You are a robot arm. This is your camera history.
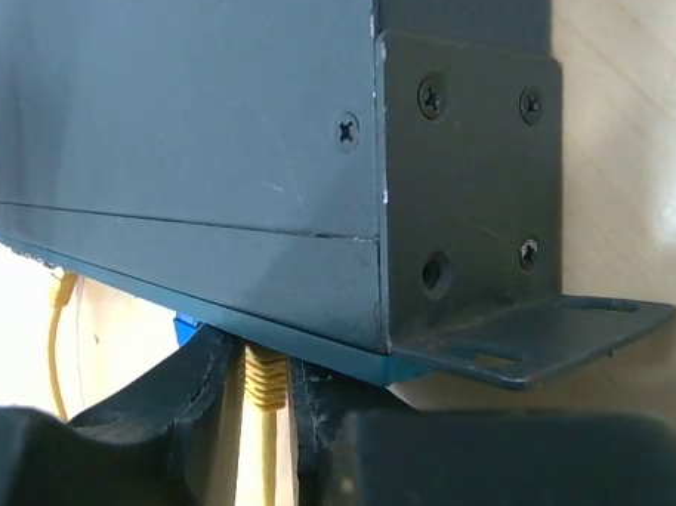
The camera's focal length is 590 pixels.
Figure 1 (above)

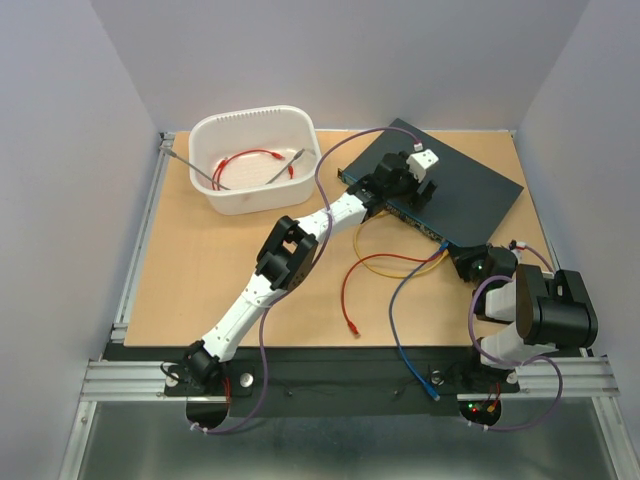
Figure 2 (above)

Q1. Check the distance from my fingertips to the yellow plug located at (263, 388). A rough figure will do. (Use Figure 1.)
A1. 20 mm

